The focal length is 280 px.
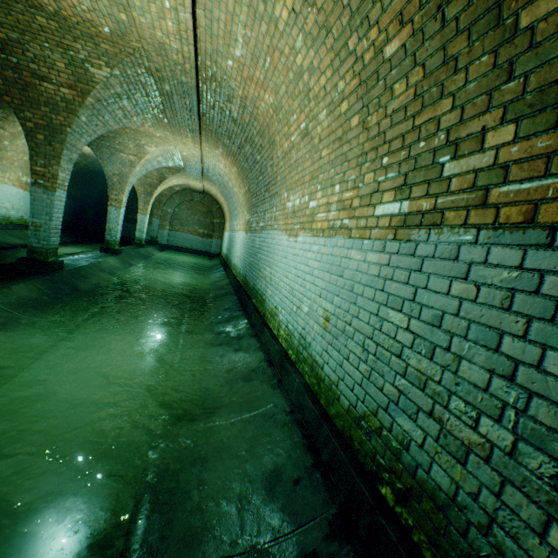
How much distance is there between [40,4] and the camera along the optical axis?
161 inches

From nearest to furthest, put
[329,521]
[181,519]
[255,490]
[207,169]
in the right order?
[329,521]
[181,519]
[255,490]
[207,169]

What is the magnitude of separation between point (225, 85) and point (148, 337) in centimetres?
475

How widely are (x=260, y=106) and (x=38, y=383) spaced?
16.3ft

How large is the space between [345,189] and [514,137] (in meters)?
1.57

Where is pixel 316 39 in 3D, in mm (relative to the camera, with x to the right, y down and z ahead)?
(358, -2310, 2693)

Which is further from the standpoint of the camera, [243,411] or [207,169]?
[207,169]

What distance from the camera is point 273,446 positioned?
2.46m

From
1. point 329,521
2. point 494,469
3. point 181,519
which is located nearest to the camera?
point 494,469

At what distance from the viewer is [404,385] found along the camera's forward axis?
66.4 inches

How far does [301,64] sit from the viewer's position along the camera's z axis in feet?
10.2

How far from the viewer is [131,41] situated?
4.53 metres

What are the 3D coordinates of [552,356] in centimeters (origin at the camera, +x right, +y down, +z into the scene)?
(100, 28, 103)

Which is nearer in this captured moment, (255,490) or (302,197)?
(255,490)

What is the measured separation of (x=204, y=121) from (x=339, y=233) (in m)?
6.19

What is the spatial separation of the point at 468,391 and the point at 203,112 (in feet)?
24.6

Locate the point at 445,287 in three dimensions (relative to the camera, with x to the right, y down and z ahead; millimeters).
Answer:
(899, 45, 1510)

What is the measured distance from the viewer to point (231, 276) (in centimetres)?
1057

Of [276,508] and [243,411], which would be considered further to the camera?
[243,411]

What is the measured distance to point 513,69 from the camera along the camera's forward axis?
4.12 ft

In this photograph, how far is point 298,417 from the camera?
275cm

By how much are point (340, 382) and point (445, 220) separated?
152 cm

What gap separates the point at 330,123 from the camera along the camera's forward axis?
3.00 m
